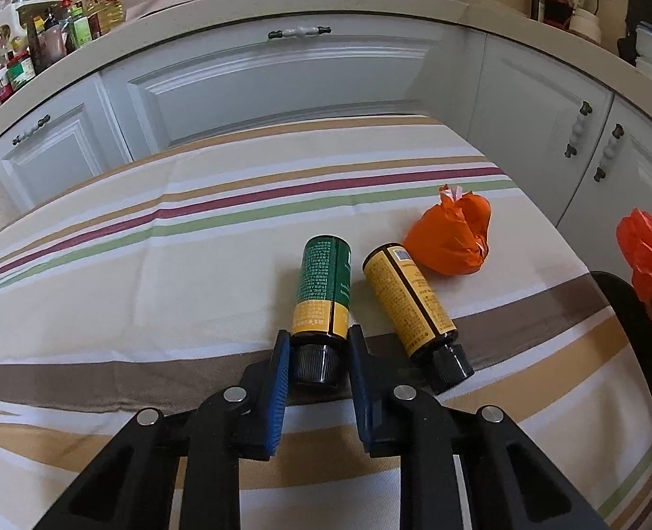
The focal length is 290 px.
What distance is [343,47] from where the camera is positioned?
468 mm

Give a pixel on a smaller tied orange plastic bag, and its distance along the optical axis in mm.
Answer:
(450, 240), 127 mm

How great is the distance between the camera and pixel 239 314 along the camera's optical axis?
0.138 m

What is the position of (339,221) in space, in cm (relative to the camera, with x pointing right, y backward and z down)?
(0.8, -17.9, -2.7)

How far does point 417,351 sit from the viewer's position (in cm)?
10.8

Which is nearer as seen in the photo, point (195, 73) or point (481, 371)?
point (481, 371)

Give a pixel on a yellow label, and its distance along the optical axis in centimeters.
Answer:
(410,308), 11.5 centimeters

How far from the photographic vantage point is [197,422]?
0.203 feet

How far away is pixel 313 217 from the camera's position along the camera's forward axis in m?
0.182

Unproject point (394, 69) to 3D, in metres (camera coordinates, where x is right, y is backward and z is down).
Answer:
(0.154, -0.530, -0.435)

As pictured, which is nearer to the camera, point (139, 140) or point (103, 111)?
point (103, 111)

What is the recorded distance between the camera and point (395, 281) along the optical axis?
12.2 cm

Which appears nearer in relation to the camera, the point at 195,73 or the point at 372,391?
the point at 372,391

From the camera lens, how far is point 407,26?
1.472ft

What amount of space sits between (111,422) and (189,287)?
0.087m

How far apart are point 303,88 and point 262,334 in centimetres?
55.3

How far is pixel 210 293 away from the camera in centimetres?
14.6

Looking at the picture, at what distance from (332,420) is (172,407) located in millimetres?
72

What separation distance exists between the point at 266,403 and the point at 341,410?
1.78 inches
